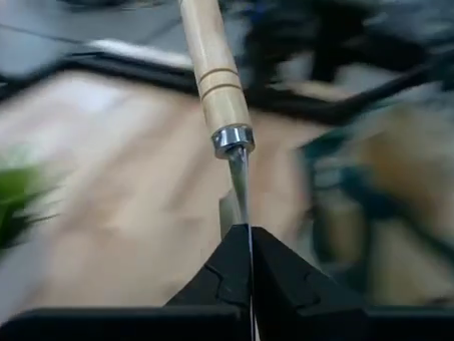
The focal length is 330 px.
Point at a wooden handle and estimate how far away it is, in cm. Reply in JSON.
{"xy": [212, 59], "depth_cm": 11.8}
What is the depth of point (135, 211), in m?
0.377
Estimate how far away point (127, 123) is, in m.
0.533
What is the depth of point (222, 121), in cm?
10.8
